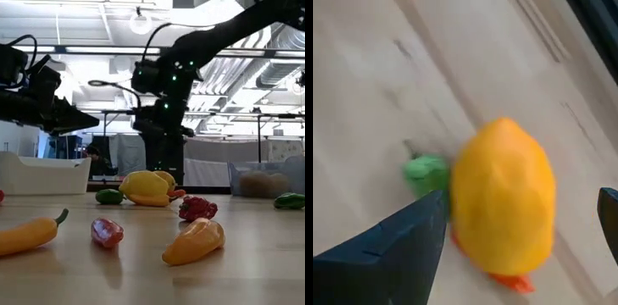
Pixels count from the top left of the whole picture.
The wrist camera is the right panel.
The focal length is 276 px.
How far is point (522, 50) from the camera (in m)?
0.174
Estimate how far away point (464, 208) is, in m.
0.128
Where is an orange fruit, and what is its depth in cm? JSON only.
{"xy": [503, 197], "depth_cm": 11.8}
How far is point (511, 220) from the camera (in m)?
0.118
